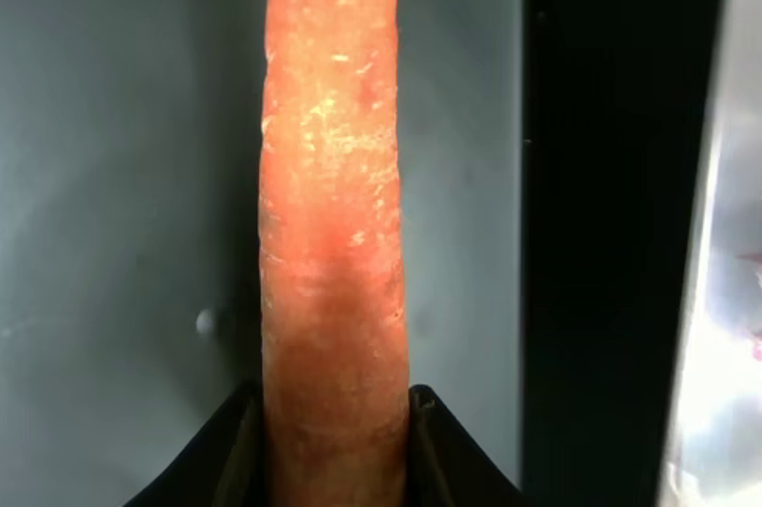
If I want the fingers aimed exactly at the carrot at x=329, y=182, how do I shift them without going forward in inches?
0.0 in to the left, 1.8 in up
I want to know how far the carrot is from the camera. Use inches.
3.0 in
